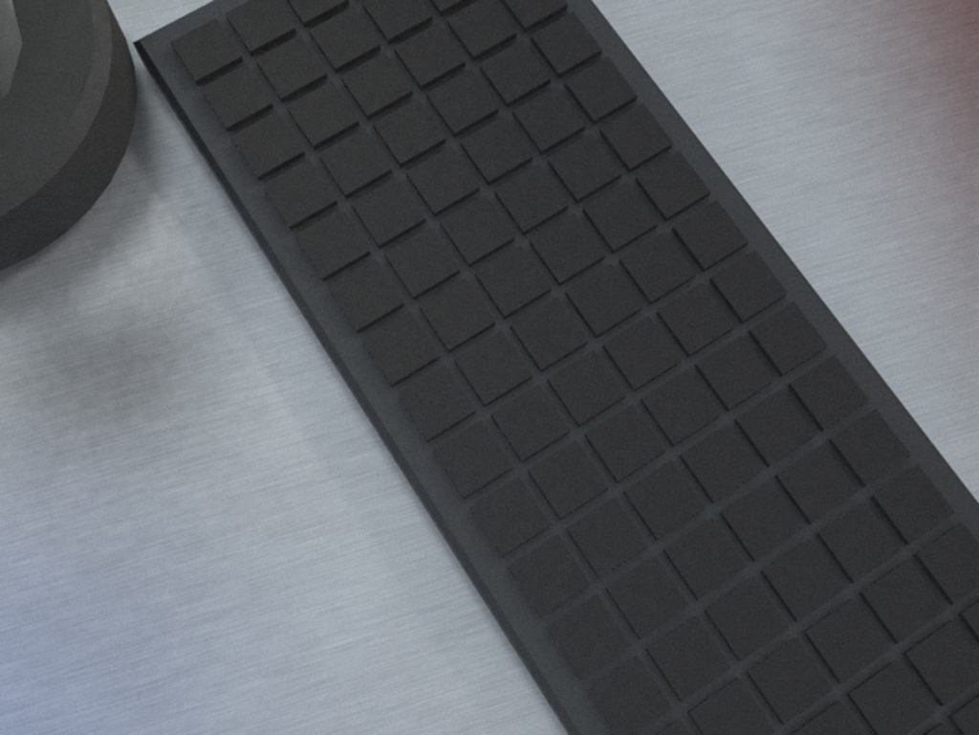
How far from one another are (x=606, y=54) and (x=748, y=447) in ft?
0.427

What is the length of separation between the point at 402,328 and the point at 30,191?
0.111m

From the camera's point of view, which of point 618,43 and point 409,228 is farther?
point 618,43

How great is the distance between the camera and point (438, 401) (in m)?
0.330

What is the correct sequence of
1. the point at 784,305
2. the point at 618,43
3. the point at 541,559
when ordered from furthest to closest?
the point at 618,43
the point at 784,305
the point at 541,559

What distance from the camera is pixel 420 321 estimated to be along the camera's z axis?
34.0 centimetres

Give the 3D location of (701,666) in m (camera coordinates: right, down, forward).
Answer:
(0.056, 0.078, 0.310)

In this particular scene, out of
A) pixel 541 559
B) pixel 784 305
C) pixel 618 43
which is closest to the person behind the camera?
pixel 541 559

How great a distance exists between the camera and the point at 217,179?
0.362m

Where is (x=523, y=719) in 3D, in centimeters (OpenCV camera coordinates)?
(0.9, 9.6, 32.1)

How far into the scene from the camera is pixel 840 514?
0.325 metres

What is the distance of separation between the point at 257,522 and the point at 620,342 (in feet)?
0.378

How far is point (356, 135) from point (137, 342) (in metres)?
0.090

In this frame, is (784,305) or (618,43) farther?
(618,43)

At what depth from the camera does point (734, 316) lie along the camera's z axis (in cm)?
34.2

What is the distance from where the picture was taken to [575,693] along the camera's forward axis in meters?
0.310

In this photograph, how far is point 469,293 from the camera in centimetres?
34.0

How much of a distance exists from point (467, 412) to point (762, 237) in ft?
0.337

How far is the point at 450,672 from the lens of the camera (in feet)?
1.066

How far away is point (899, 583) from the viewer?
0.317 m

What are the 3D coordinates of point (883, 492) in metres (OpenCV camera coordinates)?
(0.108, 0.034, 0.324)

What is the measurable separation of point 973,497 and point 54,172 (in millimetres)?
273
